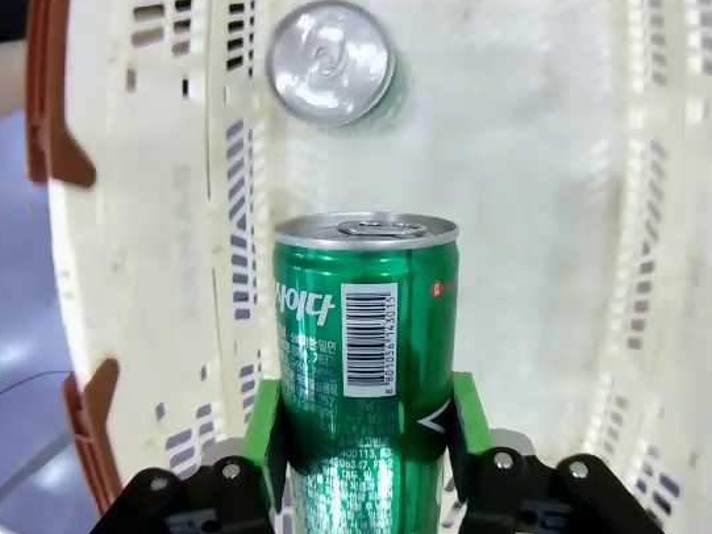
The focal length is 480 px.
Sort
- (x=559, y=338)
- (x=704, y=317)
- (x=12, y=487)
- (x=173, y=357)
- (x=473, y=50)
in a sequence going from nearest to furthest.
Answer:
(x=704, y=317) < (x=173, y=357) < (x=473, y=50) < (x=559, y=338) < (x=12, y=487)

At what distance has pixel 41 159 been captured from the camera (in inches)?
4.96

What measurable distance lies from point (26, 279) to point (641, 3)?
1.880 metres

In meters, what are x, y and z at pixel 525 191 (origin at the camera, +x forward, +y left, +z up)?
(0.289, -0.108, 0.049)

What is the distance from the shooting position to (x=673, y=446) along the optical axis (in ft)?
0.566

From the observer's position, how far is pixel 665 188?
0.206 meters

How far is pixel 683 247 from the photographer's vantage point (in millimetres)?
184

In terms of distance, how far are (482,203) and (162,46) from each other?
8.24 inches

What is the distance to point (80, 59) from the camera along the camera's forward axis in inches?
5.15

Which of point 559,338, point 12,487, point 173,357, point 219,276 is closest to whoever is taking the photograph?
point 173,357

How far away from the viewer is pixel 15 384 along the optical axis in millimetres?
1614

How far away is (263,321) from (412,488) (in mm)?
214

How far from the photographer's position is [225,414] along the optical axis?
0.267m

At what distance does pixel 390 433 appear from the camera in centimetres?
11.8

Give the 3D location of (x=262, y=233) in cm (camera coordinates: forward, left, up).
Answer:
(31.3, 6.2, 2.2)

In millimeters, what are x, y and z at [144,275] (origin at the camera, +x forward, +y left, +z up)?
(184, 88, -3)

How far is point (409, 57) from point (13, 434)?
86.54 inches

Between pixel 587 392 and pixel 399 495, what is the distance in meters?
0.245

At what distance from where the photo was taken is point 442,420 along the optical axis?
5.04 inches

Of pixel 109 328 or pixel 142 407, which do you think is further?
pixel 142 407

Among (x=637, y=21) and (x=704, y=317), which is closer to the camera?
(x=704, y=317)

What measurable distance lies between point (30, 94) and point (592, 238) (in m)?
0.310

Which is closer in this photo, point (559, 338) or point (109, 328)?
point (109, 328)
